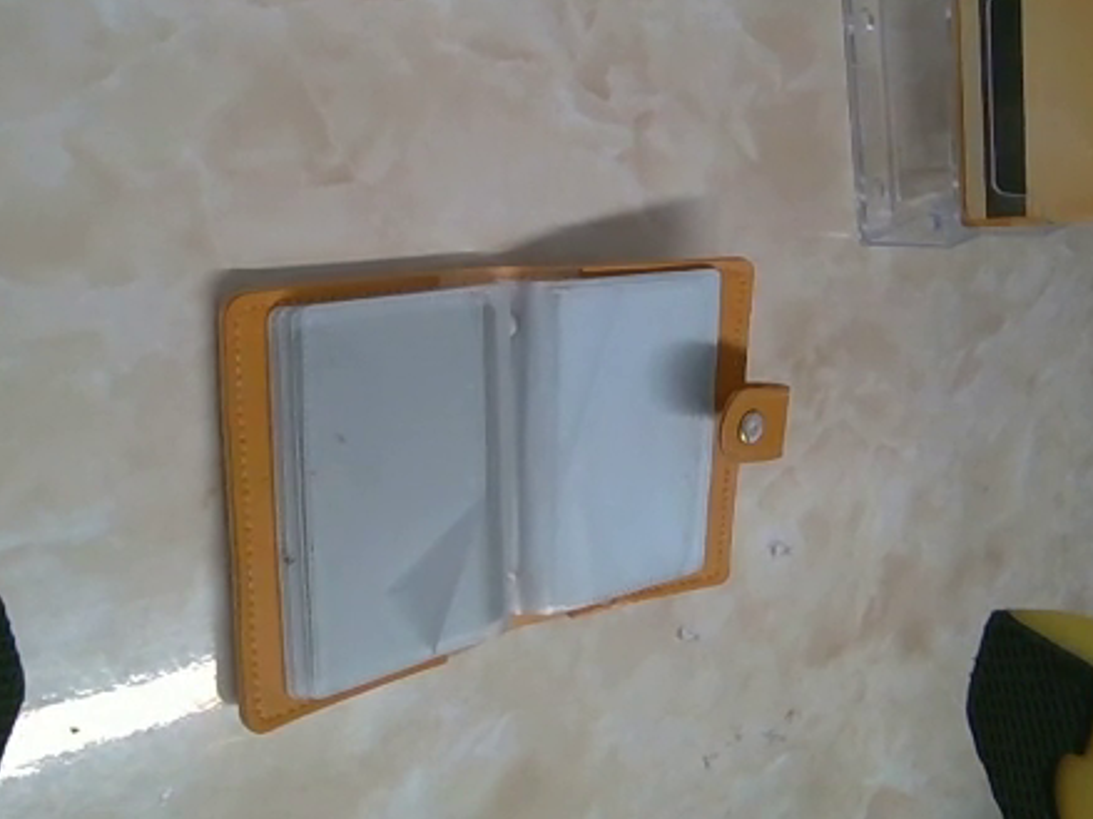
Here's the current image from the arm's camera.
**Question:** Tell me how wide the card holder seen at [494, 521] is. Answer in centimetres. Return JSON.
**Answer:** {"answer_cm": 9.9}

